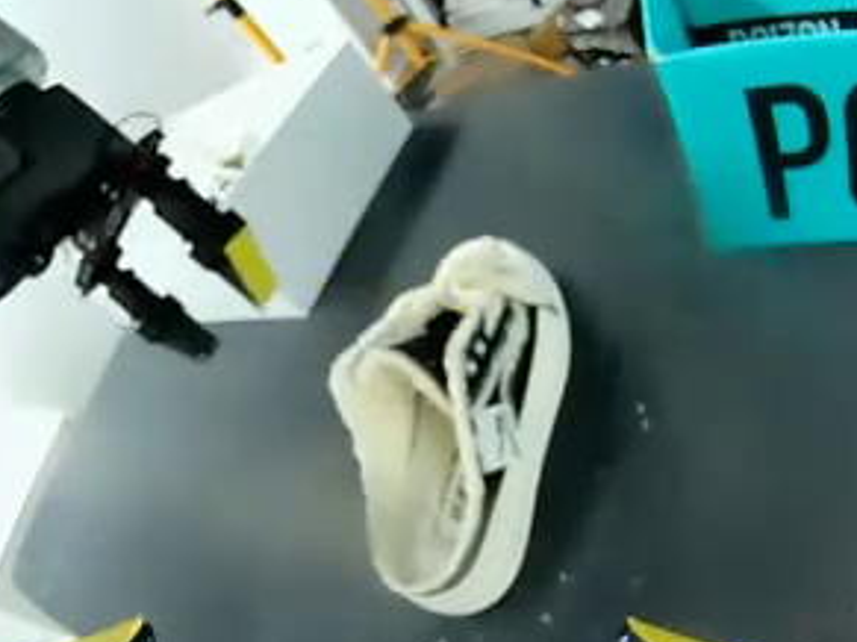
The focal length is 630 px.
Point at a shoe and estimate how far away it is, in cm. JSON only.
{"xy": [452, 387], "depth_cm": 33.0}
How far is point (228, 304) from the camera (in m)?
0.638
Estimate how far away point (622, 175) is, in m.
0.459
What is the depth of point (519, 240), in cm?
48.8
